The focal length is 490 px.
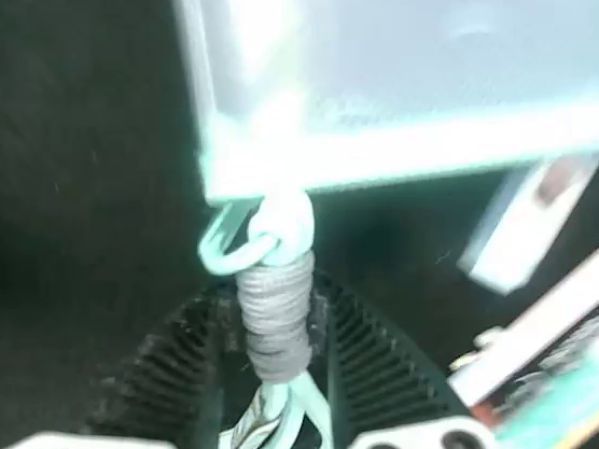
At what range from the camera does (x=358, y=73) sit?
152mm

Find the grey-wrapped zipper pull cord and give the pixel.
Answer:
(276, 316)

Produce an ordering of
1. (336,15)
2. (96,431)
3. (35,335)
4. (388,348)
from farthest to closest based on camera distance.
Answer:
1. (35,335)
2. (336,15)
3. (388,348)
4. (96,431)

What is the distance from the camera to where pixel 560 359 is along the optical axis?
0.17 meters

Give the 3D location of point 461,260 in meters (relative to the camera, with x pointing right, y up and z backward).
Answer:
(0.057, -0.013, -0.173)

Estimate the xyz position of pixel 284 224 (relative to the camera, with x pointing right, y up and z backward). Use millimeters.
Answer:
(-3, 0, -111)

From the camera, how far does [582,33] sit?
154 mm

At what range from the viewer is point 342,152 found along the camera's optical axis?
0.16 m

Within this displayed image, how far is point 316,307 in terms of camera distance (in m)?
0.12

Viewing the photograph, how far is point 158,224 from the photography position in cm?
16.9

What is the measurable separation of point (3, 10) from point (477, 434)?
6.81 inches

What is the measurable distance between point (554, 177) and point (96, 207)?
0.494ft

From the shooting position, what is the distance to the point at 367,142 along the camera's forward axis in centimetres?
15.9

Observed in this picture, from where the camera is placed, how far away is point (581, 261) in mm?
175

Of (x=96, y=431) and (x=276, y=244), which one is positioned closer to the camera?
(x=96, y=431)

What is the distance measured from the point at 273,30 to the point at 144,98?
0.155 feet

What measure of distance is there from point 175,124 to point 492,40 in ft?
0.34

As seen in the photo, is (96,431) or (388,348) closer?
(96,431)
